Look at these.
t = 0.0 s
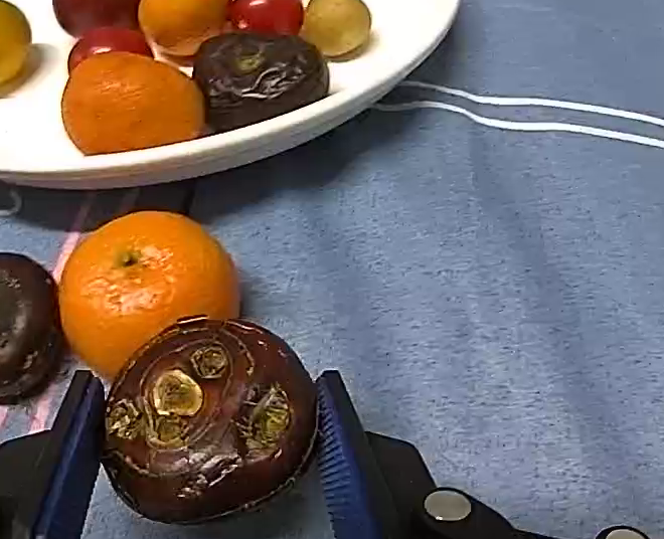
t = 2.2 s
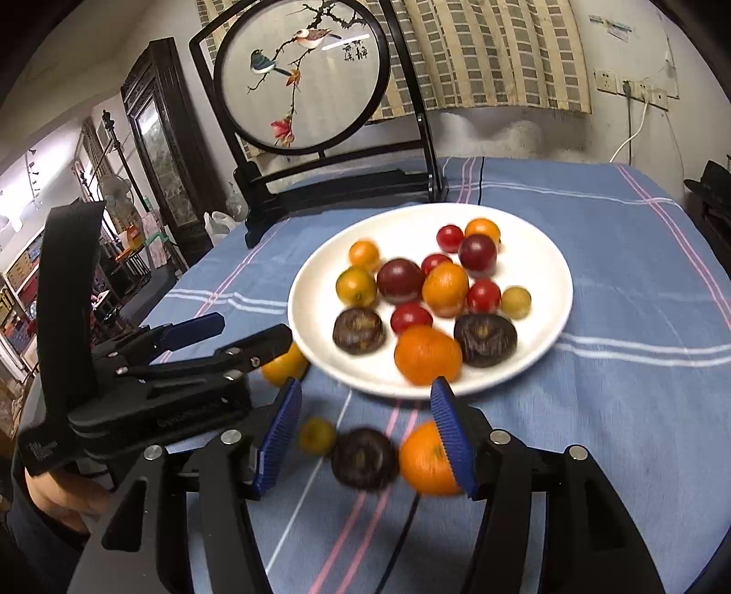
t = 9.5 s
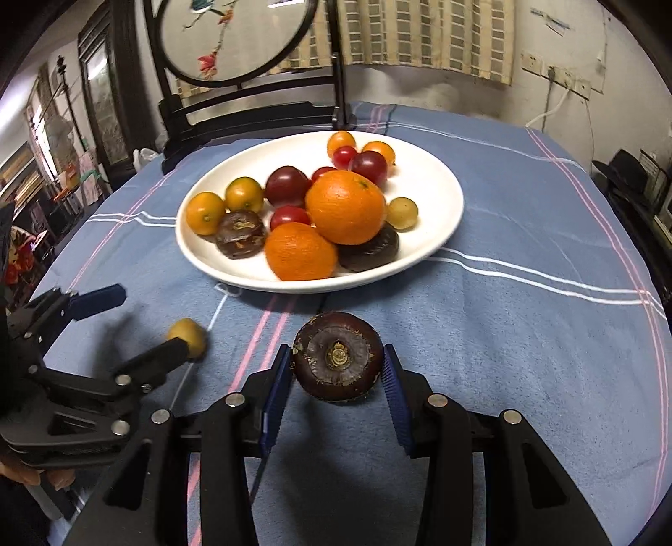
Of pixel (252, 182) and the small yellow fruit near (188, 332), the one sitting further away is pixel (252, 182).
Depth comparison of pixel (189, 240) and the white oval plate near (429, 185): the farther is the white oval plate near (429, 185).
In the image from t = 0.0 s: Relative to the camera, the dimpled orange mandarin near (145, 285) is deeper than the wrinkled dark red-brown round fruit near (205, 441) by 3.2 cm.
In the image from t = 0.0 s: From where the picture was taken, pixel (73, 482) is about 8.6 cm away.
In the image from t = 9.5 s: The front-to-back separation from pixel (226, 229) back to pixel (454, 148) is 13.5 cm.
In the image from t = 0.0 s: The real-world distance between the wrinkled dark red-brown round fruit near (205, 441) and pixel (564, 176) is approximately 14.8 cm.
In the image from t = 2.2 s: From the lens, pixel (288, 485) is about 16.2 cm away.
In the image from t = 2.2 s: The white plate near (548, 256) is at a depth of 21.5 cm.
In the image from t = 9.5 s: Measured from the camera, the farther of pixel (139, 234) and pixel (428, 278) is pixel (139, 234).
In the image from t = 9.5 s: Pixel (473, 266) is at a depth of 17.5 cm.
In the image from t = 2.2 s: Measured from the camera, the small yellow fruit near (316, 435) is 16.6 cm away.
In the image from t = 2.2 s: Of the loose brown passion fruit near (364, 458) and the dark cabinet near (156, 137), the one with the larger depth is the dark cabinet.
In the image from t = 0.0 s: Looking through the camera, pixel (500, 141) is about 20.6 cm away.
